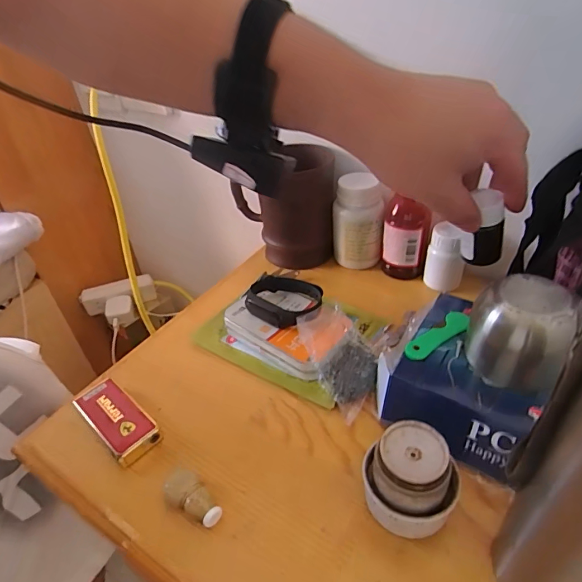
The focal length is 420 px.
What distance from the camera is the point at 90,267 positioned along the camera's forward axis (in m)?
0.730

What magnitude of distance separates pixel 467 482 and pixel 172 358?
24.9 centimetres

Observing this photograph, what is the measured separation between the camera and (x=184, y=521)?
0.259m

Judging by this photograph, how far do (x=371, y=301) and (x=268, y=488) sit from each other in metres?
0.202

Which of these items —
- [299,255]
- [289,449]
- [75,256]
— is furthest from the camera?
[75,256]

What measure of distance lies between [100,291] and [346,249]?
480 mm

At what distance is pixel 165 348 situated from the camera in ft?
1.270

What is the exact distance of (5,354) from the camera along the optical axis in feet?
1.206

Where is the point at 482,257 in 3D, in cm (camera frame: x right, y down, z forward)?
(15.4, -2.7, 34.1)

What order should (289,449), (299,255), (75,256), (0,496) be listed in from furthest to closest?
1. (75,256)
2. (299,255)
3. (0,496)
4. (289,449)

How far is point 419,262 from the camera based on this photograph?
423 millimetres

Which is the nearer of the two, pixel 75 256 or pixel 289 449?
pixel 289 449

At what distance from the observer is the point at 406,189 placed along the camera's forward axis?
0.284m

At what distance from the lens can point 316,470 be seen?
11.03 inches

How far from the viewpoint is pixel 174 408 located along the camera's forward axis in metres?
0.329

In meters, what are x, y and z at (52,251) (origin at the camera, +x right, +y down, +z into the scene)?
(-0.387, -0.065, 0.689)

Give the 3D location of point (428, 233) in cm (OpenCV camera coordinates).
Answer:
(13.1, -5.5, 40.5)

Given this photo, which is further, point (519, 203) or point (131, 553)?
point (519, 203)

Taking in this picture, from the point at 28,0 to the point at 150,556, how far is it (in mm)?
325

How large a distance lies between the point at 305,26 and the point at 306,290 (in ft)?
0.671

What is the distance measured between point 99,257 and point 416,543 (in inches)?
26.36

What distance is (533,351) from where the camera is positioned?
9.61 inches
